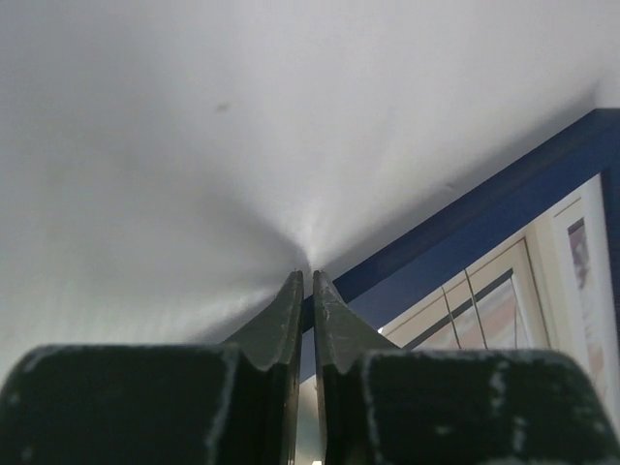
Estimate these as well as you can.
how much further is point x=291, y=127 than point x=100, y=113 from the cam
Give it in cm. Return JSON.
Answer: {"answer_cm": 2.2}
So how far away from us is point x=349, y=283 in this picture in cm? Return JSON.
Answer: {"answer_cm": 15.6}
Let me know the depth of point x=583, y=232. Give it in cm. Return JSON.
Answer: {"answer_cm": 20.2}
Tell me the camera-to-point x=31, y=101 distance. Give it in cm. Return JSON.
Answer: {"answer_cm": 10.8}
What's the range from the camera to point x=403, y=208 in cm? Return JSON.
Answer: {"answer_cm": 16.2}
